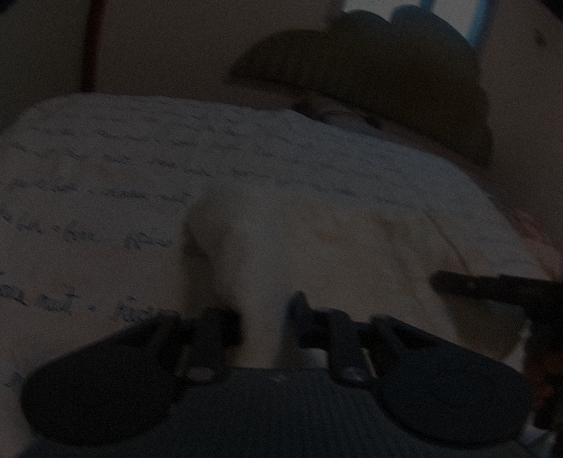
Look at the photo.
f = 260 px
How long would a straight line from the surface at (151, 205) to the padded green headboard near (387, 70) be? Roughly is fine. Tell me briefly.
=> Approximately 146 centimetres.
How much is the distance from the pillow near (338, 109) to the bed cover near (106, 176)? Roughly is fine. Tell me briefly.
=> roughly 102 centimetres
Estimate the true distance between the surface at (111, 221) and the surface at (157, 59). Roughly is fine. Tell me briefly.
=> Around 124 centimetres.
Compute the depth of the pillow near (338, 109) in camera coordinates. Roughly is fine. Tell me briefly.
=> Maybe 102 centimetres.
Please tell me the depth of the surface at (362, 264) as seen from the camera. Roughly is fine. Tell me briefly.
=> Approximately 20 centimetres.
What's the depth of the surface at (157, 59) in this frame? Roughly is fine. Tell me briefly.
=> 97 centimetres or so.
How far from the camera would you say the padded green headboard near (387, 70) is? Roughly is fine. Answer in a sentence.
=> That's 114 centimetres.
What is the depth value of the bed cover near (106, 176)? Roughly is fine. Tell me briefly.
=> Roughly 24 centimetres from the viewpoint.
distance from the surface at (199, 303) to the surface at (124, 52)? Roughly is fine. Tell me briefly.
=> approx 140 centimetres
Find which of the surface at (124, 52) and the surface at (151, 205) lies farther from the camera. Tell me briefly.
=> The surface at (124, 52).
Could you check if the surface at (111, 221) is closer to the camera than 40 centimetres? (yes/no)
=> Yes.
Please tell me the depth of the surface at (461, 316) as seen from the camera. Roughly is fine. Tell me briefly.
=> Close to 20 centimetres.
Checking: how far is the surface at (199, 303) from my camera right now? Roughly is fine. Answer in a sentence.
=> I'd say 18 centimetres.
